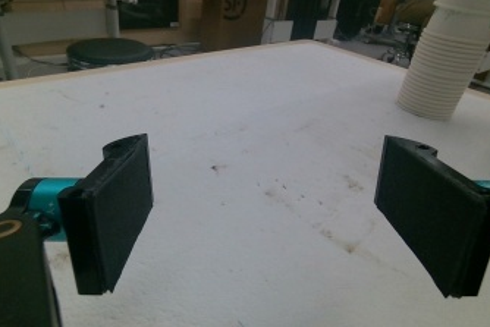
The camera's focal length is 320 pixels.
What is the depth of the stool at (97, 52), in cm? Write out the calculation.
Physical size ≈ 28.8 cm
Edge pixels: (68, 57), (147, 46)
Apparent size = √((147 - 68)² + (57 - 46)²) = 80 px
Distance from the camera = focal length × physical size / apparent size = 320 × 28.8 / 80 = 115.2 cm
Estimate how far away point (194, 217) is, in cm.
21.5
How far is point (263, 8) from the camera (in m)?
2.572
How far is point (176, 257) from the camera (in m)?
0.186
